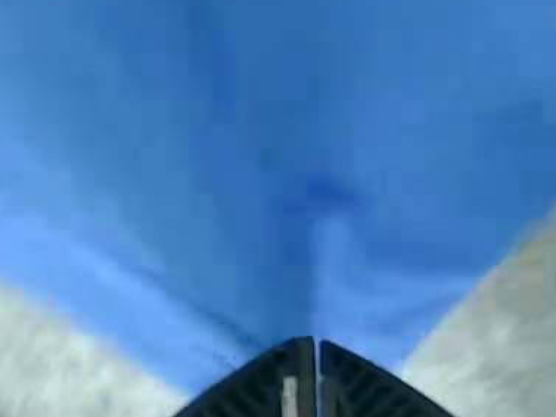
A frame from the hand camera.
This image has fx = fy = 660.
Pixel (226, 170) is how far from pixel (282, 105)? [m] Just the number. 0.020
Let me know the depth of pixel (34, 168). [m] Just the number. 0.152
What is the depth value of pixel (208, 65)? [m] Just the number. 0.142
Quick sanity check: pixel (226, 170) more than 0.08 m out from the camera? yes
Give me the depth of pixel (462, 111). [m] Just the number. 0.147
